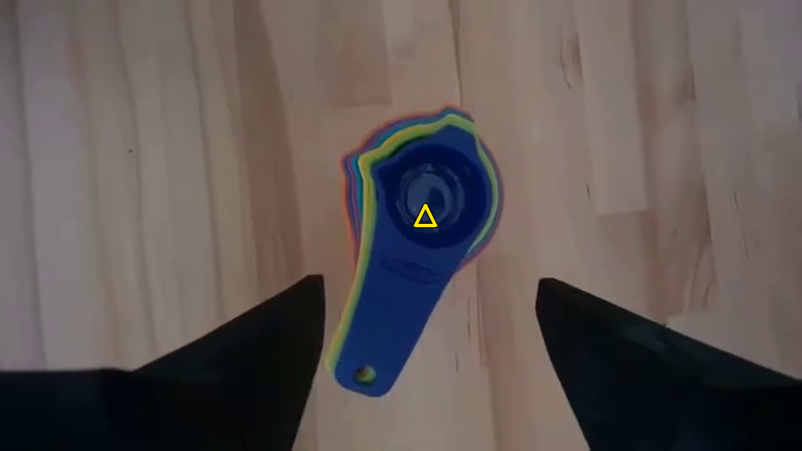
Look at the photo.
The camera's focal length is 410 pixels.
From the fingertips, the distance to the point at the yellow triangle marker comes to 0.091 metres.
